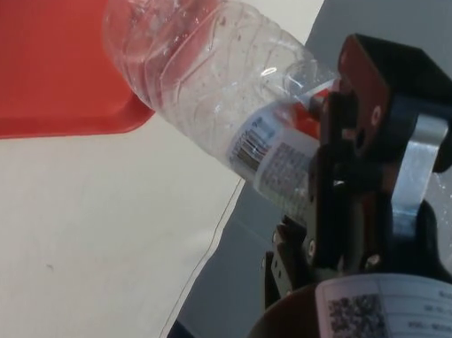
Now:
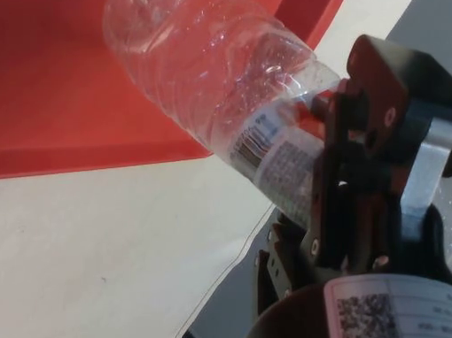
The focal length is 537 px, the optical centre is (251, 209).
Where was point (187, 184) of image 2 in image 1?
[122, 165]
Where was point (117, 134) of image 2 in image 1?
[18, 106]
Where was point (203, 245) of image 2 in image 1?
[163, 234]
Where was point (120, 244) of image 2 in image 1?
[59, 228]
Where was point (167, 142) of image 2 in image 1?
[83, 118]
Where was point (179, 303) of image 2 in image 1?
[153, 298]
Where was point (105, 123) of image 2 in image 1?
[0, 94]
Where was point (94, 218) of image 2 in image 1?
[19, 199]
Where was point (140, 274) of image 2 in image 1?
[94, 263]
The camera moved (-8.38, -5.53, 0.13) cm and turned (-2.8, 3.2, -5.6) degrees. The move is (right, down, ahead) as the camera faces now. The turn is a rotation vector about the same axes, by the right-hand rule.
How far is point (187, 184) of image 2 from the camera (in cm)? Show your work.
Same point in image 1: (122, 165)
Lens distortion: small
Corrected for the turn = (122, 165) rotated by (2.8, -3.2, 5.6) degrees = (95, 123)
Parallax in x = 95 - 187 = -92 px
Pixels from centre = 95 - 251 = -156 px
Depth = (focal length · move right - pixels from centre · move ahead) / parallax = (537 · (-8.38) - (-156) · 0.13) / (-92) = (-4500.06 - (-20.28)) / (-92) = -4479.78 / (-92) = 48.7 cm
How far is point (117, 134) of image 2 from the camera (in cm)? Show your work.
Same point in image 1: (18, 106)
Lens distortion: small
Corrected for the turn = (18, 106) rotated by (2.8, -3.2, 5.6) degrees = (-9, 51)
Parallax in x = -9 - 117 = -126 px
Pixels from centre = -9 - 251 = -260 px
Depth = (focal length · move right - pixels from centre · move ahead) / parallax = (537 · (-8.38) - (-260) · 0.13) / (-126) = (-4500.06 - (-33.8)) / (-126) = -4466.26 / (-126) = 35.4 cm
